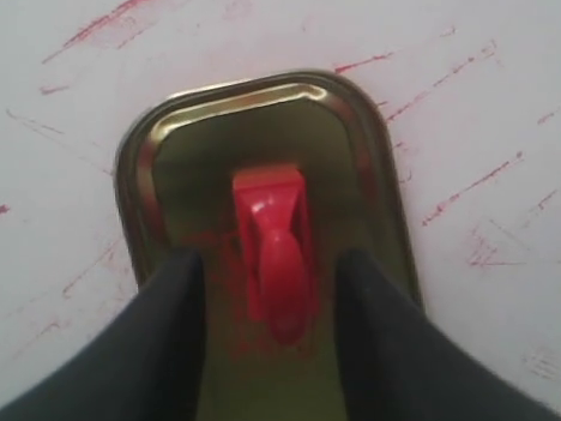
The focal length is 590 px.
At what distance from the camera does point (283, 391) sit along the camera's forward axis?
7.65 inches

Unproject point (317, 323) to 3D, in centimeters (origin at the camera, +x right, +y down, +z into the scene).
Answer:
(1.1, 3.5, 19.0)

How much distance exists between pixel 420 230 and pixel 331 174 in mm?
35

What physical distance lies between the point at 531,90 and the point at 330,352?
0.10m

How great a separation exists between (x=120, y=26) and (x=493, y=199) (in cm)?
12.8

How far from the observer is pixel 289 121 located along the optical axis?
0.18m

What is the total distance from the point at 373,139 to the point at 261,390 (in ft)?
0.28

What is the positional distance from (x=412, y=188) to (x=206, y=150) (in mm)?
66

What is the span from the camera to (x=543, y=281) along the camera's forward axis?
19.5 cm

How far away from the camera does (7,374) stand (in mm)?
191

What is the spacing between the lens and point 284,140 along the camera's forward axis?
0.18m

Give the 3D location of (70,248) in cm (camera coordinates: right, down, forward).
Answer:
(-6.6, 1.2, 18.5)

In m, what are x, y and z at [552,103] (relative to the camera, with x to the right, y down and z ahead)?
(0.085, -0.033, 0.186)

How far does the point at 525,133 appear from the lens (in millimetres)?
187

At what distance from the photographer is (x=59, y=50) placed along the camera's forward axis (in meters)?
0.17

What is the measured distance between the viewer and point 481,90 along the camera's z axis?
18.4 cm

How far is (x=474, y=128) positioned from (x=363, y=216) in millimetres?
44

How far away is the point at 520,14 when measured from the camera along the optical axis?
181 mm
